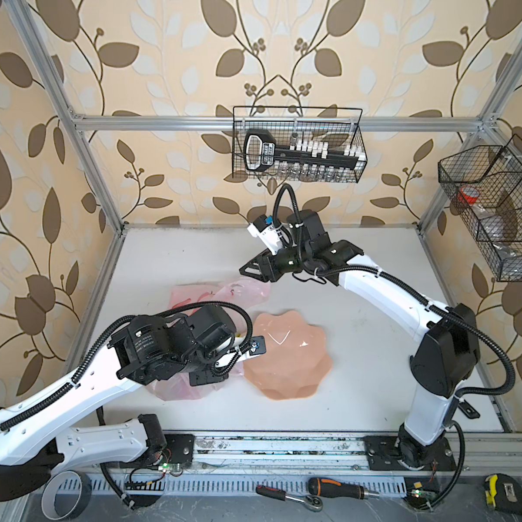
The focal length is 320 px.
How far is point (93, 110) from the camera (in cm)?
92.7
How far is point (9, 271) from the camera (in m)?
0.73
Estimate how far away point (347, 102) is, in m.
0.90
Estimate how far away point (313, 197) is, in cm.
116.8
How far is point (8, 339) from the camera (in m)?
0.72
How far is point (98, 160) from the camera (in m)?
1.05
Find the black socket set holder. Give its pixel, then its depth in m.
(262, 152), 0.857 m
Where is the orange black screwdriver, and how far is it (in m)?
(317, 486), 0.686 m
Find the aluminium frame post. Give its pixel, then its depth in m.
(87, 150), 1.006 m
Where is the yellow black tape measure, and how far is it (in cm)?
(502, 492), 68.2 cm
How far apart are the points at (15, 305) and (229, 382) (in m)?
0.55
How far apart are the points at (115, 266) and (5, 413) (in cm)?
75.1
